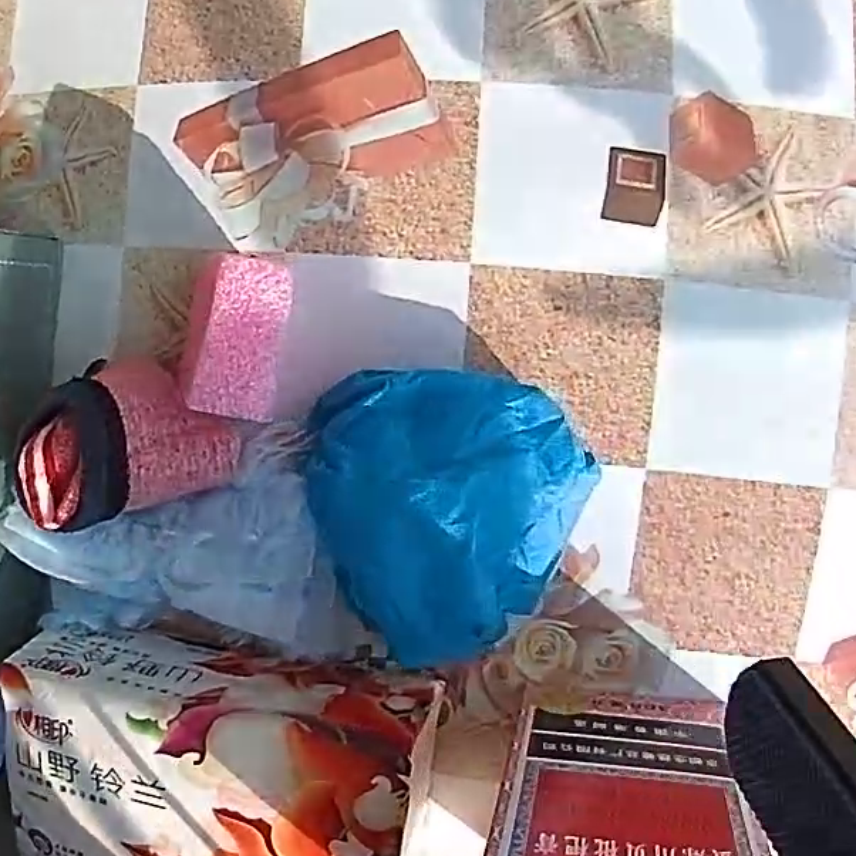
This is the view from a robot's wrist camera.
Of the pink foam block seen at <238, 307> and the blue bag seen at <451, 488>, the narrower object in reality is the pink foam block.
Compared with the pink foam block seen at <238, 307>, the blue bag seen at <451, 488> sits to the right in the photo.
Toward the pink foam block seen at <238, 307>, the blue bag seen at <451, 488> must move in the image in this vertical direction: up.
